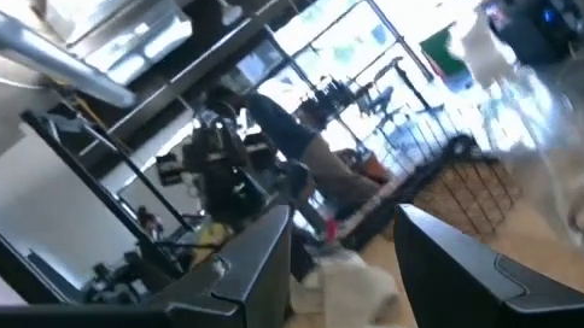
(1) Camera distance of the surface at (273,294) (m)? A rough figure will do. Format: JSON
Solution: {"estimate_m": 0.08}
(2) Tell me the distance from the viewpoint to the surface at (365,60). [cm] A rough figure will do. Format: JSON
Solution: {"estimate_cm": 381}
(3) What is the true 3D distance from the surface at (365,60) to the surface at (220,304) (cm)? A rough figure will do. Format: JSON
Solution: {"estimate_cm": 396}
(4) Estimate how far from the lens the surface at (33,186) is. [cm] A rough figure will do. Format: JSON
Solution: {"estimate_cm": 340}
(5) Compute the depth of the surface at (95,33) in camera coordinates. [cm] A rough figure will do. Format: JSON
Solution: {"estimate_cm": 324}
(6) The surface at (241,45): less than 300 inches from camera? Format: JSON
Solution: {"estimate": true}
